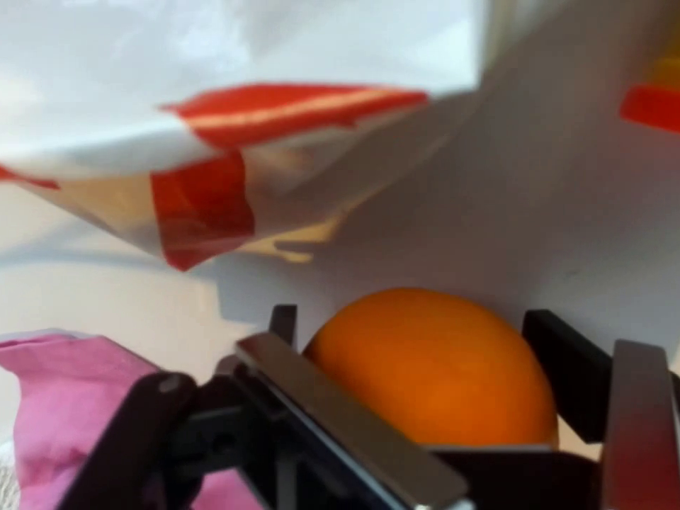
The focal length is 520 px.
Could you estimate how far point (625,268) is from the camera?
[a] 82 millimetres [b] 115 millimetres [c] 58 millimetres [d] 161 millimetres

[d] 161 millimetres

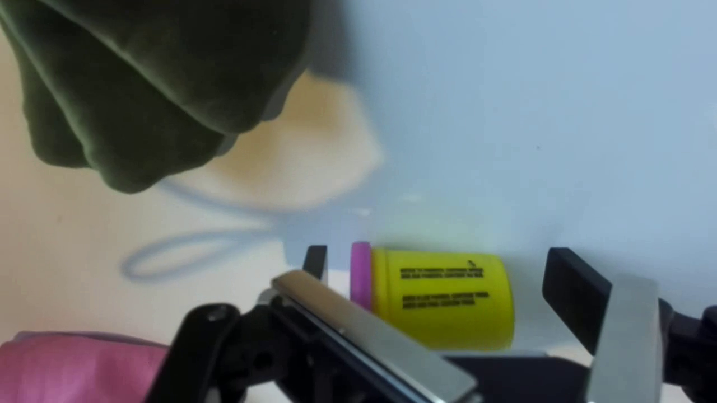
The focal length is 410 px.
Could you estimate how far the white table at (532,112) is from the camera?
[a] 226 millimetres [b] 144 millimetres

[b] 144 millimetres

